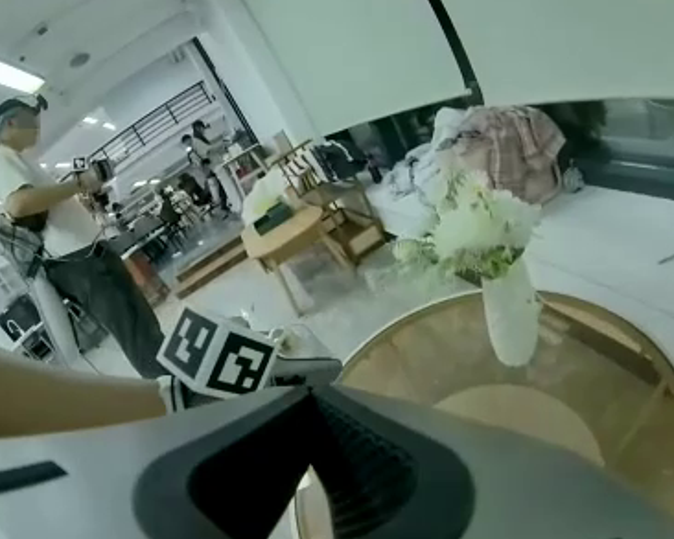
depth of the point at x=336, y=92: 64in
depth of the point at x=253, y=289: 92in
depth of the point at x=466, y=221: 10in
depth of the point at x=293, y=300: 65in
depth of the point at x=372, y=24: 37in
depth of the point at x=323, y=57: 57in
